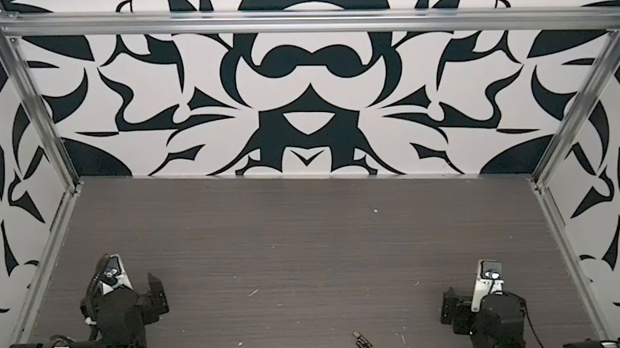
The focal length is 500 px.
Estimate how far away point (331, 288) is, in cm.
102.8
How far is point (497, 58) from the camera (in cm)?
103.0
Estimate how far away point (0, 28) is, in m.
0.94
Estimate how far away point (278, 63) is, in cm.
103.6
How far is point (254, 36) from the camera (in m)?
0.99
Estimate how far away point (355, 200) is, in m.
1.23
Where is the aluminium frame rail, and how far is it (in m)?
(159, 18), 0.960 m
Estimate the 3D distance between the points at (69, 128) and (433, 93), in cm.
83.4
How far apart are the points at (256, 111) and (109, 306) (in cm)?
58.4
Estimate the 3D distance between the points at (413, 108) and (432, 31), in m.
0.19
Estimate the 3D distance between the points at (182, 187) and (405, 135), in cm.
55.1
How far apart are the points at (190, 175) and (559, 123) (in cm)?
89.1
